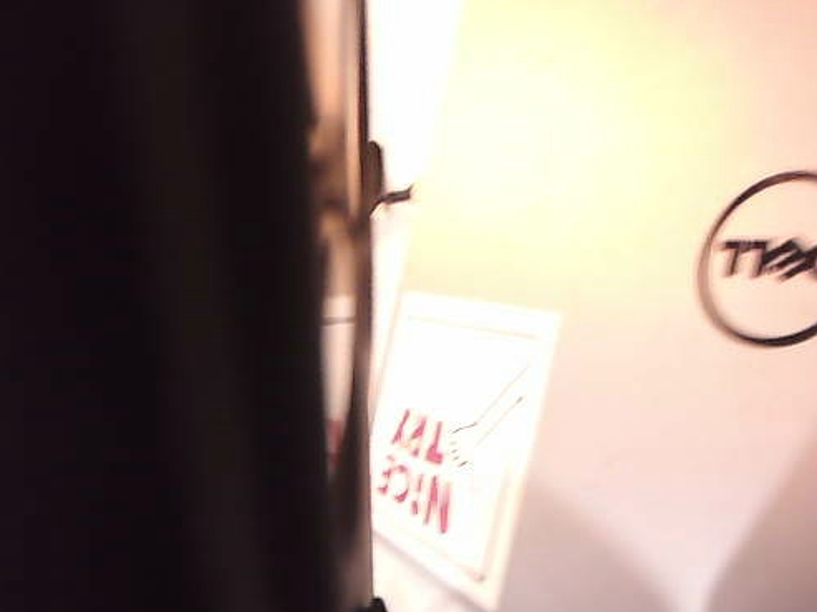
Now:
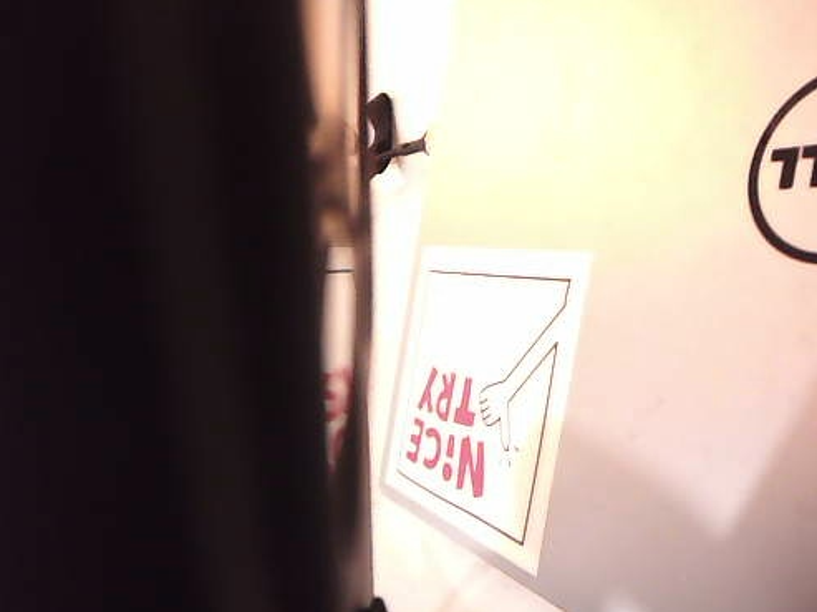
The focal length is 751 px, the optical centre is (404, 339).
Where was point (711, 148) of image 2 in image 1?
[668, 232]
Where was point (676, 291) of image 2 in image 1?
[632, 358]
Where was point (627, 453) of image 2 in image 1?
[582, 504]
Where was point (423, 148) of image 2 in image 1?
[409, 198]
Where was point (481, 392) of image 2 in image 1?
[451, 434]
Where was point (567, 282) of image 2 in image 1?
[535, 339]
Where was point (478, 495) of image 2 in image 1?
[443, 532]
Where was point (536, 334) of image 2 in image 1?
[504, 384]
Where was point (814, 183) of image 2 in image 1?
[754, 274]
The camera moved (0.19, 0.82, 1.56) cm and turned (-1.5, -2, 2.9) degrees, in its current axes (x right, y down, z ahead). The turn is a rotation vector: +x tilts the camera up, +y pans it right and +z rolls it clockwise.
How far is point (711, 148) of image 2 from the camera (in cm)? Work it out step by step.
Same point in image 1: (668, 232)
Lens distortion: small
Corrected for the turn = (668, 232) rotated by (1.5, 2, -2.9) degrees = (693, 196)
Disparity in y = 196 - 148 = 48 px
Pixels from centre = 196 - 339 = -143 px
Depth = (focal length * move down - pixels from centre * move ahead) / disparity = (751 * 0.82 - (-143) * 1.56) / 48 = (615.82 - (-223.08)) / 48 = 838.9 / 48 = 17.5 cm
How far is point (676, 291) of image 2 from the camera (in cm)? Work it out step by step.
Same point in image 1: (632, 358)
Lens distortion: small
Corrected for the turn = (632, 358) rotated by (1.5, 2, -2.9) degrees = (661, 326)
Disparity in y = 326 - 291 = 35 px
Pixels from centre = 326 - 339 = -13 px
Depth = (focal length * move down - pixels from centre * move ahead) / disparity = (751 * 0.82 - (-13) * 1.56) / 35 = (615.82 - (-20.28)) / 35 = 636.1 / 35 = 18.2 cm
